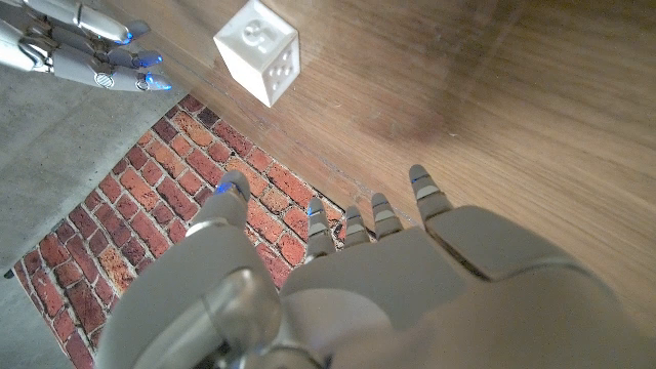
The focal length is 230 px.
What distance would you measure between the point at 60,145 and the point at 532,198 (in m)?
1.22

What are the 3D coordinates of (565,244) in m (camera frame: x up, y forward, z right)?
(-0.042, 0.195, 0.207)

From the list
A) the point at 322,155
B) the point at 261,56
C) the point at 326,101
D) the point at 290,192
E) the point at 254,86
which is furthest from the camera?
the point at 290,192

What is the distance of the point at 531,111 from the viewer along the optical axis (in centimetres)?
13.1

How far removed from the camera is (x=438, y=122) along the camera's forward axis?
18.2cm

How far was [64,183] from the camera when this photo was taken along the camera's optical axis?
84.1 centimetres

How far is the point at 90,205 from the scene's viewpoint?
0.85 m

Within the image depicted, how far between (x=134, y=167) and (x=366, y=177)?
0.93 m

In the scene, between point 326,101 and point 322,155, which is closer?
point 326,101

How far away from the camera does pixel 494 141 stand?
0.16m

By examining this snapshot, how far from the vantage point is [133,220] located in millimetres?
802

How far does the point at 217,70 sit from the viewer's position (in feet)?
1.49

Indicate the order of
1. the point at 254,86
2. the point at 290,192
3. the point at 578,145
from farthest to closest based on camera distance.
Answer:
the point at 290,192 > the point at 254,86 > the point at 578,145

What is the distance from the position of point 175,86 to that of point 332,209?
0.84 metres

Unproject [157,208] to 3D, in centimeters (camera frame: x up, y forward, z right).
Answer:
(-5.9, 80.0, -58.0)

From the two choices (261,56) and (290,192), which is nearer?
(261,56)

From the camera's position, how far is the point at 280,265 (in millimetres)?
669

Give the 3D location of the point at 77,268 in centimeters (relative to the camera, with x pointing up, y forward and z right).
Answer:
(-24.6, 78.4, -84.3)

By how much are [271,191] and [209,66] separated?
372 mm

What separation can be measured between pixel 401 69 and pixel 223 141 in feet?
2.61

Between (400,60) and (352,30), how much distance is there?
1.65 inches

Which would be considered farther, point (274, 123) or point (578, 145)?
point (274, 123)

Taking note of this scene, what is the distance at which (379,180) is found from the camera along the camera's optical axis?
34.8 cm
